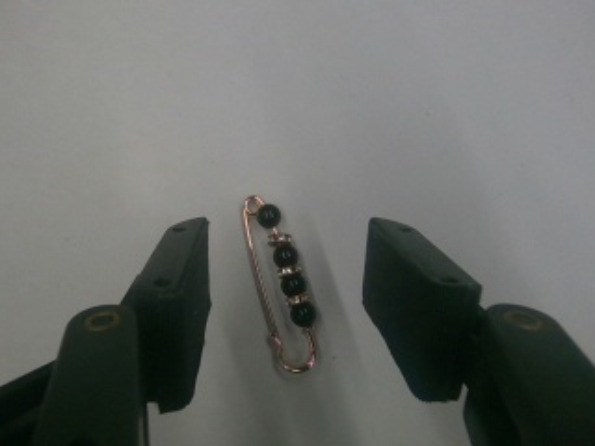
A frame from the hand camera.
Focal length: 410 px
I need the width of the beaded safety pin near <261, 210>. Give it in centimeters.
Approx. 1.4 cm.

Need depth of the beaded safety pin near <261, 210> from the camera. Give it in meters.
Approx. 0.129 m.

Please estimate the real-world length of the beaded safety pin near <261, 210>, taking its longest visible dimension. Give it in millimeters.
Approx. 55 mm.

